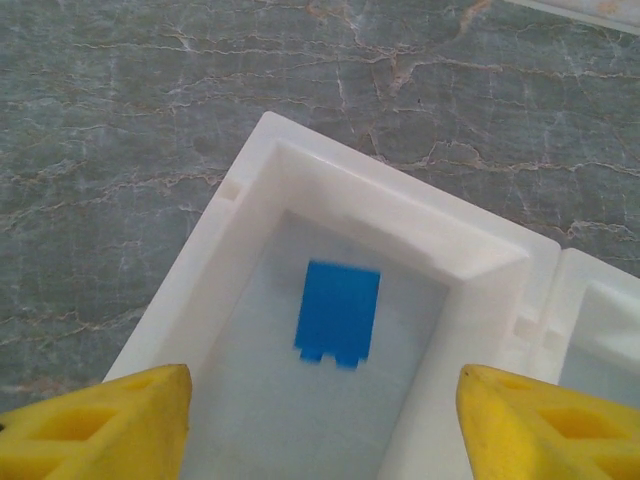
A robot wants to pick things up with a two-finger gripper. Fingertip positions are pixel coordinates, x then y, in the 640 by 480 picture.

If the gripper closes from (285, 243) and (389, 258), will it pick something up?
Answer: No

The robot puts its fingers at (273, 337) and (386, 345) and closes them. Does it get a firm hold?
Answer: Yes

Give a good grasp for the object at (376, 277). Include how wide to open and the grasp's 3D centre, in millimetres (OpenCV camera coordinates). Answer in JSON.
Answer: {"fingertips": [[285, 312], [381, 319]], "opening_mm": 48, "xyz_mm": [5, 40, 196]}

